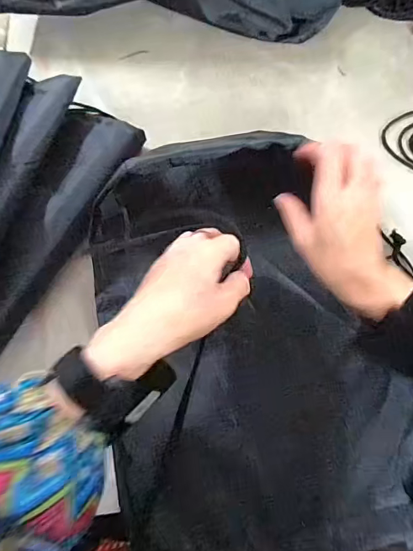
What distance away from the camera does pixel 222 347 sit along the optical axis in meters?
0.40

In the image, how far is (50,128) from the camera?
0.43m

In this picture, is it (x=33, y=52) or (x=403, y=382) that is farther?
(x=33, y=52)

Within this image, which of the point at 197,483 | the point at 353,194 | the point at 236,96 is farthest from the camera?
the point at 236,96

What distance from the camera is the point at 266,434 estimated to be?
14.97 inches

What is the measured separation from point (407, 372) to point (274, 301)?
0.14 meters

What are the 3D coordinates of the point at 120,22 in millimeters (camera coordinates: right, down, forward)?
(-116, -349, 558)

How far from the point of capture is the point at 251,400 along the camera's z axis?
389 millimetres

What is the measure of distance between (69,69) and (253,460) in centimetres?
50.0

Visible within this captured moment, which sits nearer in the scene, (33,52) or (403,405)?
(403,405)

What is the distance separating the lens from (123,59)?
53.1cm

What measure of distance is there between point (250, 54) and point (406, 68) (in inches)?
7.98

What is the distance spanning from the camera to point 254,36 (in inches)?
20.51

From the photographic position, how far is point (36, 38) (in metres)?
0.55

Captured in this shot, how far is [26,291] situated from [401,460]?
380 mm

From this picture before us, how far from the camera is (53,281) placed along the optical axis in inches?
17.21

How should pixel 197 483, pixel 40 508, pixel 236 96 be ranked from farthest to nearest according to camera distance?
pixel 236 96, pixel 197 483, pixel 40 508

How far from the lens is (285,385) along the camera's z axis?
0.39 metres

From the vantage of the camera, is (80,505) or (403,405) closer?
(80,505)

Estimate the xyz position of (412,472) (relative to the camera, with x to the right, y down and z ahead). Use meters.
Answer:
(0.179, 0.169, 0.348)

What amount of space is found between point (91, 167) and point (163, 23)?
0.26m

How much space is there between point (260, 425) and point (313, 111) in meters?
0.36

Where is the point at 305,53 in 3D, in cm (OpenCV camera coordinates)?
(13.0, -29.0, 50.8)
